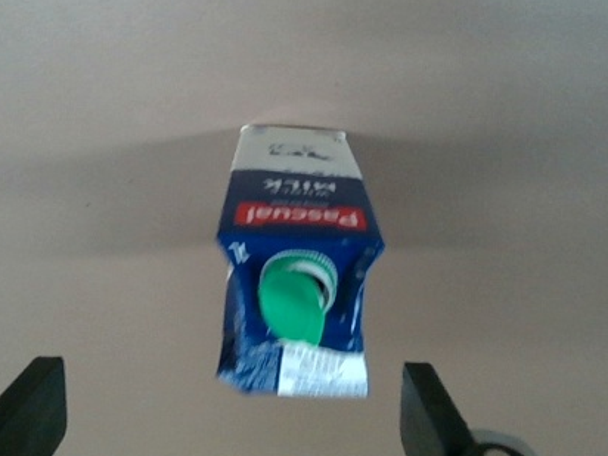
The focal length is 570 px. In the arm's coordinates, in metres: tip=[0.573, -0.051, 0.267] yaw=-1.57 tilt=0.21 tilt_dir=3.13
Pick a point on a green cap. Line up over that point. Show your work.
Green cap: pixel (300, 278)
Spot straight below the gripper: (245, 273)
Offset right in the picture ≈ 0.022 m
Offset up in the picture ≈ 0.004 m
Picture right, in the arm's axes = (cos(yaw), sin(yaw)) = (cos(-1.57), sin(-1.57)) = (0.001, -1.000)
Picture up, in the arm's axes = (-sin(yaw), cos(yaw)) = (1.000, 0.001)
Move = offset right * picture right + offset up * picture up = 0.022 * (0.001, -1.000) + 0.004 * (1.000, 0.001) = (0.004, -0.022) m
Goal = tip + move = (0.573, -0.051) + (0.004, -0.022) = (0.577, -0.073) m
Distance to move = sqrt(0.004^2 + (-0.022)^2) = 0.022 m
Lined up to begin with (within 0.02 m)? 0.022 >= 0.02, so no
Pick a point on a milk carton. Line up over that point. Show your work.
Milk carton: pixel (300, 238)
Spot straight below the gripper: (245, 273)
Offset right in the picture ≈ 0.023 m
Offset up in the picture ≈ 0.015 m
Picture right, in the arm's axes = (cos(yaw), sin(yaw)) = (cos(-1.57), sin(-1.57)) = (0.001, -1.000)
Picture up, in the arm's axes = (-sin(yaw), cos(yaw)) = (1.000, 0.001)
Move = offset right * picture right + offset up * picture up = 0.023 * (0.001, -1.000) + 0.015 * (1.000, 0.001) = (0.015, -0.023) m
Goal = tip + move = (0.573, -0.051) + (0.015, -0.023) = (0.588, -0.074) m
Distance to move = sqrt(0.015^2 + (-0.023)^2) = 0.027 m
Lined up to begin with (within 0.02 m)? 0.027 >= 0.02, so no
